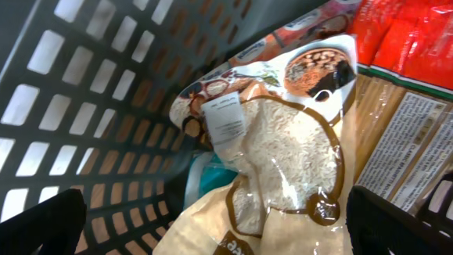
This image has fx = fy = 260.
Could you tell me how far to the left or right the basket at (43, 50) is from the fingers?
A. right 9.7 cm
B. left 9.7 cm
B
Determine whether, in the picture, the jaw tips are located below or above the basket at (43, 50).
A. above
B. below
B
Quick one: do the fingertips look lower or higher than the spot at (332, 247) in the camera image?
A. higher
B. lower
A
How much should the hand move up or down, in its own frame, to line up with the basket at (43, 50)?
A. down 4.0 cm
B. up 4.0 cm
B
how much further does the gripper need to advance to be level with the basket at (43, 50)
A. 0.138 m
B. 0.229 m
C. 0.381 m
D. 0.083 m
D
